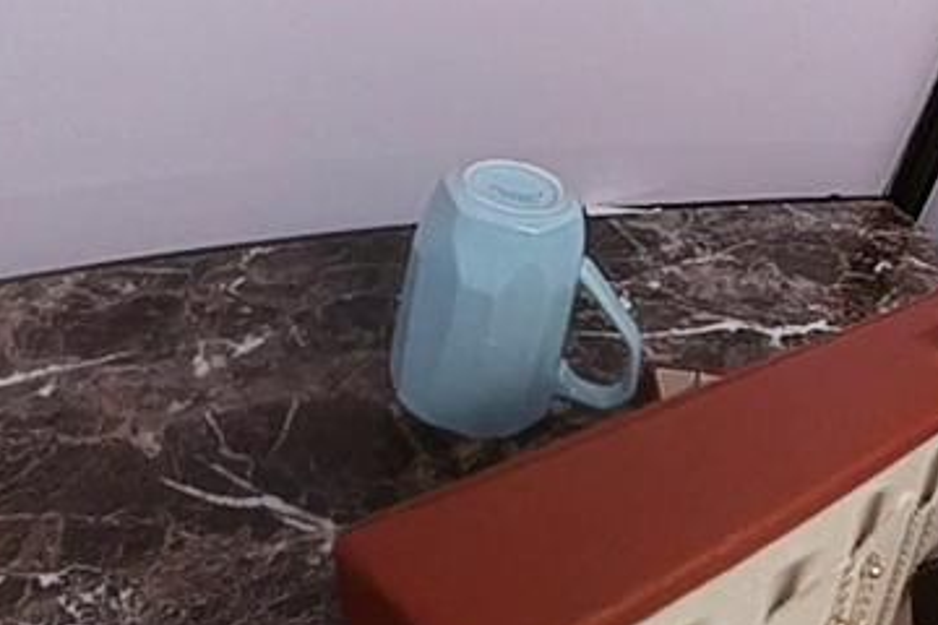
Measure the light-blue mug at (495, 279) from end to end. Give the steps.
Real size ≈ 12.3 cm
Endpoints: (466, 168), (533, 422)
Size in the image = √((533 - 466)² + (422 - 168)²) = 263 px
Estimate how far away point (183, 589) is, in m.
0.32
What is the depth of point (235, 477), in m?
0.37
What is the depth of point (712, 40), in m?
0.59
